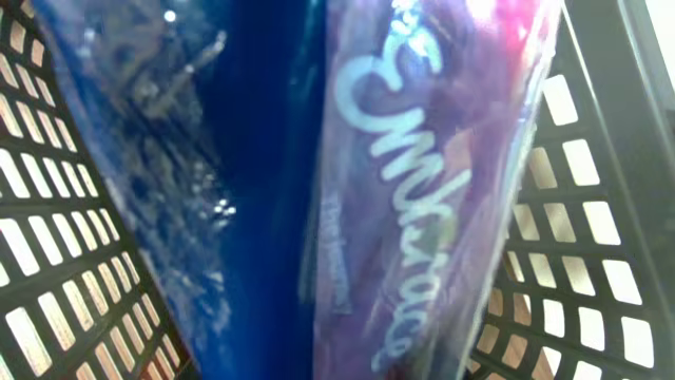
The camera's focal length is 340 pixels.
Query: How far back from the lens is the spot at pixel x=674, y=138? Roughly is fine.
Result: The spot at pixel x=674, y=138 sits about 15 cm away.
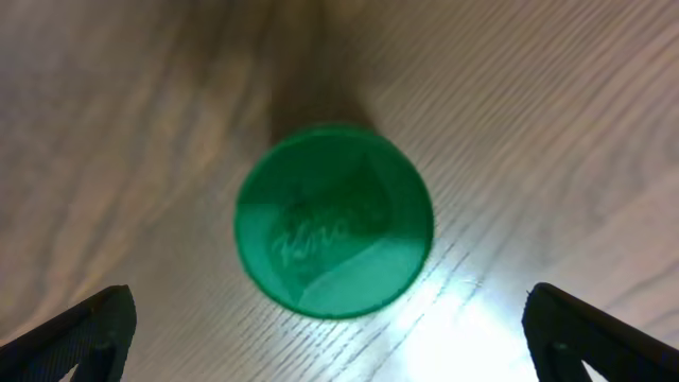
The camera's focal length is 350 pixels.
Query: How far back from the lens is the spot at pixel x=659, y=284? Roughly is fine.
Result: The spot at pixel x=659, y=284 sits about 20 cm away.
